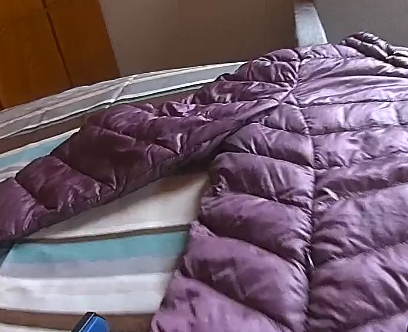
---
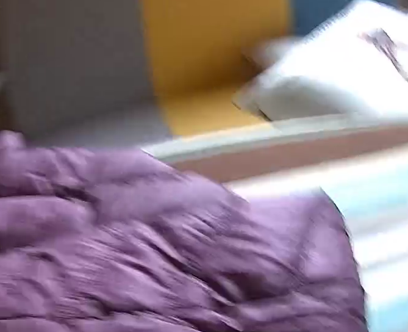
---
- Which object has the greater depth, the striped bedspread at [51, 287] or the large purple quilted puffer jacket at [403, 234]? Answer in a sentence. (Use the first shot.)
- That's the striped bedspread.
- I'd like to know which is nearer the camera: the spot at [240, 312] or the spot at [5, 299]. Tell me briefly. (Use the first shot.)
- the spot at [240, 312]
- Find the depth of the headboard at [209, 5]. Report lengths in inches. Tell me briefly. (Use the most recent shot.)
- Depth: 33.9 in.
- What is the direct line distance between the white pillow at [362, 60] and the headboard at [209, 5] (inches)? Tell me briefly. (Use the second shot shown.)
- roughly 16.3 in
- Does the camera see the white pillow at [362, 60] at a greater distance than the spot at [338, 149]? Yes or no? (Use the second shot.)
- Yes
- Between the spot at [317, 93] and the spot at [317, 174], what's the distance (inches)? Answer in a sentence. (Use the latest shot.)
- They're about 12.1 in apart.
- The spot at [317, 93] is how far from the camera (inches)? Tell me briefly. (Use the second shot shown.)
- About 21.9 in from the camera.
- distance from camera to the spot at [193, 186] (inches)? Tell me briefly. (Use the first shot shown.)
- Close to 13.6 in.
